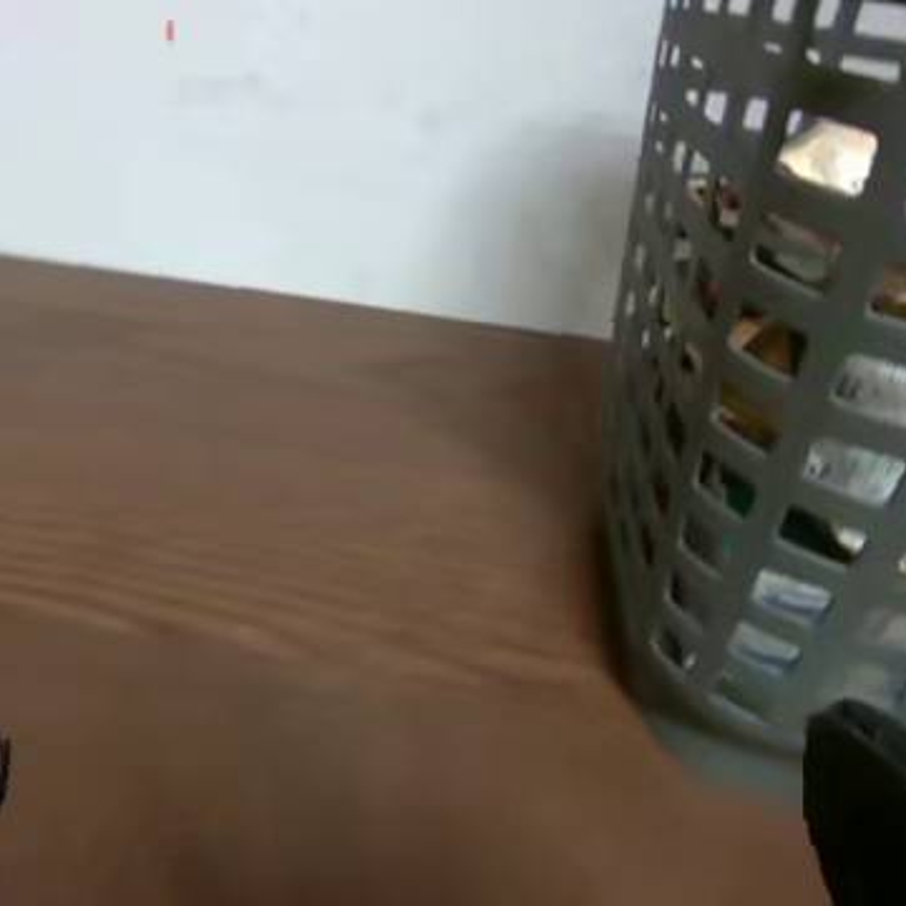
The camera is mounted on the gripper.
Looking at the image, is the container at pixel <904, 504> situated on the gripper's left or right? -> Right.
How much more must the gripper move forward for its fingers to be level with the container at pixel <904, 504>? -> ~4.2 in.
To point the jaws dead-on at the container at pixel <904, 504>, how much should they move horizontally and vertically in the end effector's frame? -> 4.9 in right, 1.1 in down.
